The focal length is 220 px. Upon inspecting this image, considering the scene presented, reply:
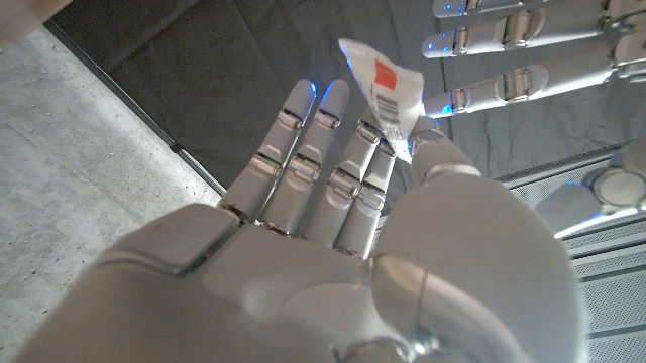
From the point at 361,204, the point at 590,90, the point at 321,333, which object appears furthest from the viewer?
the point at 590,90

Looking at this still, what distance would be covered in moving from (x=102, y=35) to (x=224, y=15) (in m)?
0.291

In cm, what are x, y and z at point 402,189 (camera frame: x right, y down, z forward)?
(26.8, -0.1, 80.0)

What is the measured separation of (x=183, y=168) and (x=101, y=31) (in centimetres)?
37.5

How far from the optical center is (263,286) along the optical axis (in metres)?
0.055

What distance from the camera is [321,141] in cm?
11.8

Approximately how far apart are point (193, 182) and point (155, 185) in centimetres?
13.0

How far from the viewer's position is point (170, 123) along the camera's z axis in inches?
25.51

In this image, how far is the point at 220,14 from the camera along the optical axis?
48.5 centimetres

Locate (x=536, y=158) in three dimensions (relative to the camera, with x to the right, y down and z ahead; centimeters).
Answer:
(66.6, -9.0, 71.4)

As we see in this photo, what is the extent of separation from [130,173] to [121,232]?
0.500ft

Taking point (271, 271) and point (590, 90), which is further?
point (590, 90)

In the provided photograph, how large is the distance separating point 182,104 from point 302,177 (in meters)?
0.666

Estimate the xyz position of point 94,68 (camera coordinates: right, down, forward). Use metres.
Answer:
(-0.569, -0.274, 0.549)

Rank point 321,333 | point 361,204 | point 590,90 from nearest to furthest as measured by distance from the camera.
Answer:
point 321,333 < point 361,204 < point 590,90

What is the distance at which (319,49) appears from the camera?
524 mm

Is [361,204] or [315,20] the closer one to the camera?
[361,204]

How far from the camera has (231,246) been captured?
0.062 m

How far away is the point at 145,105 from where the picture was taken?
61.3 cm

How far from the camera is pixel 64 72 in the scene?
532 mm

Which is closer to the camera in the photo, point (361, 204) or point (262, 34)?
point (361, 204)

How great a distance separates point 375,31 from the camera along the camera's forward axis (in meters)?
0.501

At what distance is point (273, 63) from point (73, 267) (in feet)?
1.926
